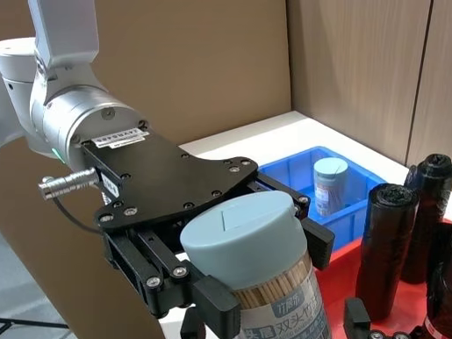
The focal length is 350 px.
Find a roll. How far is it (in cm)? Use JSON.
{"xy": [393, 202], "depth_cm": 29.4}
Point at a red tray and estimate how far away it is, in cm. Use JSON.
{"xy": [412, 300], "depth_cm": 40.8}
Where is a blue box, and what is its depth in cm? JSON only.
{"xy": [294, 170], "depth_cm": 58.5}
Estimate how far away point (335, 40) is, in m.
0.70
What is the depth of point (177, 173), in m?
0.18
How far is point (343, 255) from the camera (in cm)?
38.6
